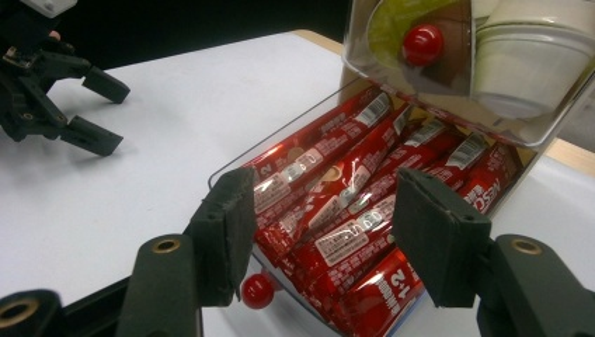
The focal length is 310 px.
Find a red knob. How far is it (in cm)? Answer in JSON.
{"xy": [424, 38], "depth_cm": 13.2}
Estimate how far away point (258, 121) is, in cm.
32.9
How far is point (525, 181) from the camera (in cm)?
28.2
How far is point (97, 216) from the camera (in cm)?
22.4
